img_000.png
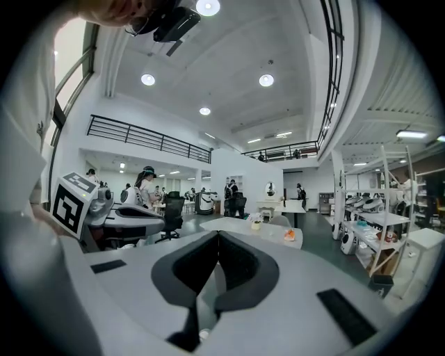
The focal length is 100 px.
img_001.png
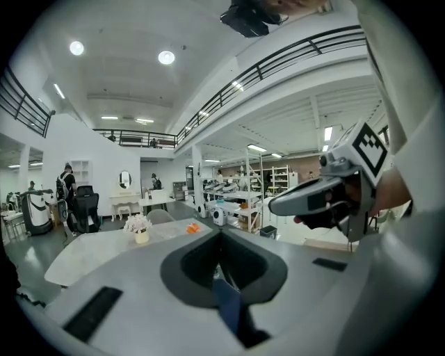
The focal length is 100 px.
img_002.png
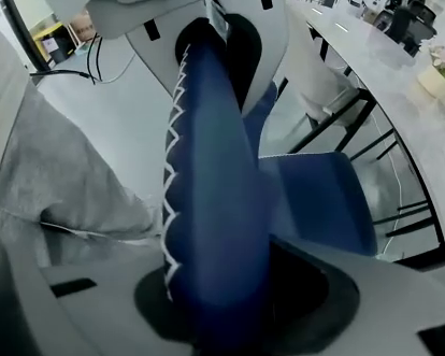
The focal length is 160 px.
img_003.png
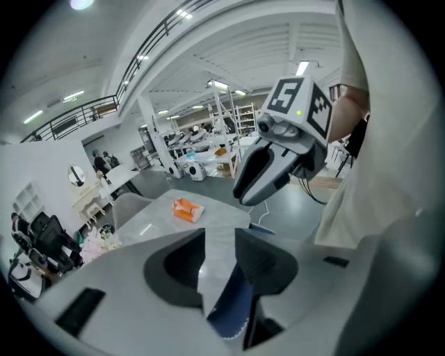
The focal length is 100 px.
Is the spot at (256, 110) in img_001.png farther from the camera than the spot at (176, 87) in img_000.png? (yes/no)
No
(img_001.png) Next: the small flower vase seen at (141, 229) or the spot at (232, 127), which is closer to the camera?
The small flower vase seen at (141, 229)
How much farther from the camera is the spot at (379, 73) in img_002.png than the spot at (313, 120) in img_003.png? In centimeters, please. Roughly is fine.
13 cm
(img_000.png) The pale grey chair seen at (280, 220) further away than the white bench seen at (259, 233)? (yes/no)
Yes
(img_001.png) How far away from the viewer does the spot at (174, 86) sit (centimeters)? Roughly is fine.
About 404 cm
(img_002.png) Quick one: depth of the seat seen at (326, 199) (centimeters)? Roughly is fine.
About 43 cm
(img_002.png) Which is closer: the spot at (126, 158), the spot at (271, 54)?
The spot at (271, 54)
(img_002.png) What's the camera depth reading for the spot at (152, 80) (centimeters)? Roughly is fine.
About 126 cm
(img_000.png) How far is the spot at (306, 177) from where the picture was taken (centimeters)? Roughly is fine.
About 494 cm
